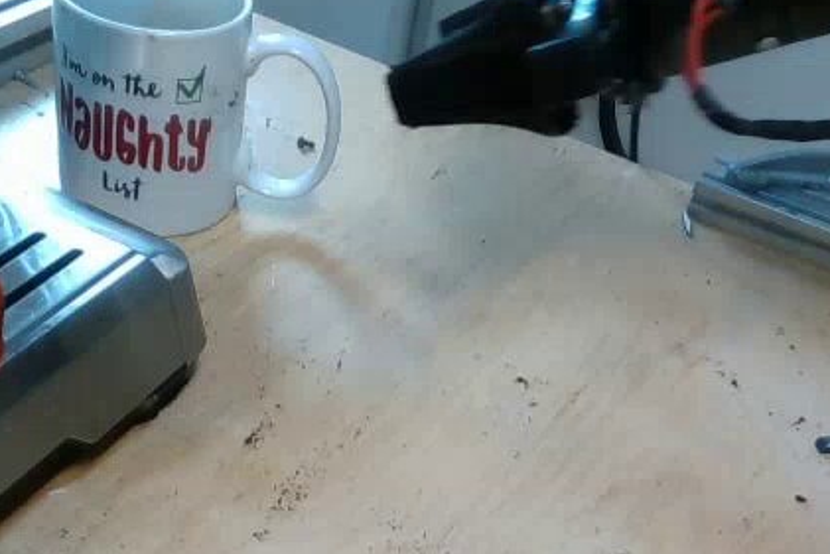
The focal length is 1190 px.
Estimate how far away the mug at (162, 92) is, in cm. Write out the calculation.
Physical size ≈ 11.7 cm
Opposite edges: (58, 97), (336, 84)
Size in the image = √((336 - 58)² + (97 - 84)²) = 278 px
Distance = focal length · physical size / size in the image = 1190 · 11.7 / 278 = 50.1 cm
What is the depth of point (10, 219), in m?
0.419
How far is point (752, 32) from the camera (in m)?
0.399
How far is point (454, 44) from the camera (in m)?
0.435
